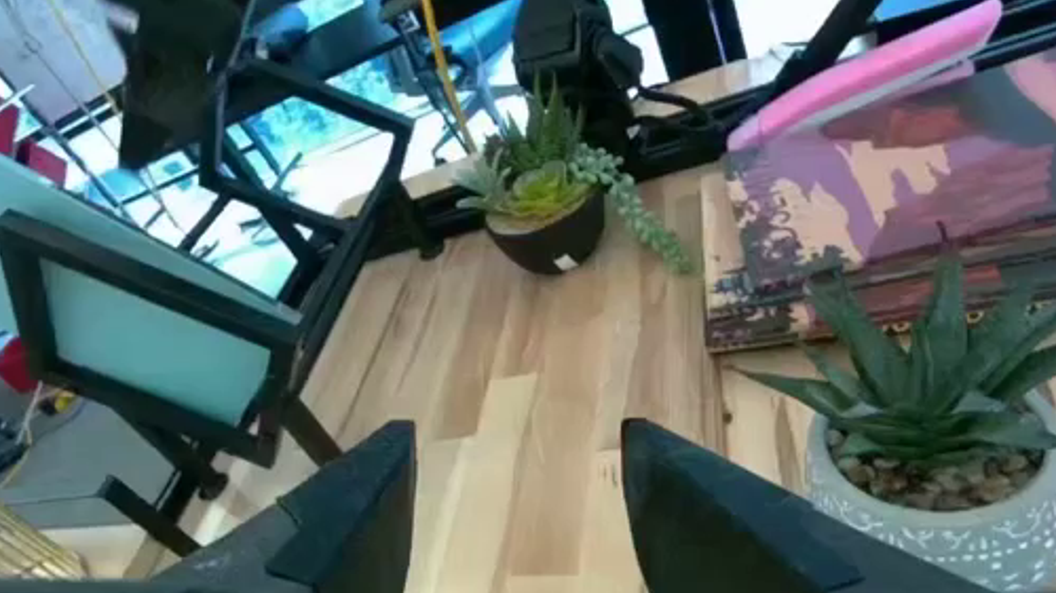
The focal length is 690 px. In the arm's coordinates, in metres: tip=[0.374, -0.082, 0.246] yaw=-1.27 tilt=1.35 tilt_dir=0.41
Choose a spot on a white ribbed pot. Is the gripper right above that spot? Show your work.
White ribbed pot: at (1004, 545)
Going straight down, the gripper lands: below the picture
Offset right in the picture ~ 0.125 m
Offset up in the picture ~ 0.093 m
Picture right, in the arm's axes = (cos(yaw), sin(yaw)) = (cos(-1.27), sin(-1.27)) = (0.296, -0.955)
Picture up, in the arm's axes = (-sin(yaw), cos(yaw)) = (0.955, 0.296)
Move = offset right * picture right + offset up * picture up = 0.125 * (0.296, -0.955) + 0.093 * (0.955, 0.296) = (0.126, -0.092) m
New position = tip + move = (0.374, -0.082) + (0.126, -0.092) = (0.500, -0.174) m
Distance to move = sqrt(0.126**2 + (-0.092)**2) = 0.156 m
Lined up (within 0.02 m)? 0.156 >= 0.02, so no
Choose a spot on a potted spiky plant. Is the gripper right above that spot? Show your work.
Potted spiky plant: at (943, 471)
Going straight down, the gripper lands: below the picture
Offset right in the picture ~ 0.121 m
Offset up in the picture ~ 0.125 m
Picture right, in the arm's axes = (cos(yaw), sin(yaw)) = (cos(-1.27), sin(-1.27)) = (0.296, -0.955)
Picture up, in the arm's axes = (-sin(yaw), cos(yaw)) = (0.955, 0.296)
Move = offset right * picture right + offset up * picture up = 0.121 * (0.296, -0.955) + 0.125 * (0.955, 0.296) = (0.155, -0.079) m
New position = tip + move = (0.374, -0.082) + (0.155, -0.079) = (0.529, -0.161) m
Distance to move = sqrt(0.155**2 + (-0.079)**2) = 0.174 m
Lined up (within 0.02 m)? 0.174 >= 0.02, so no
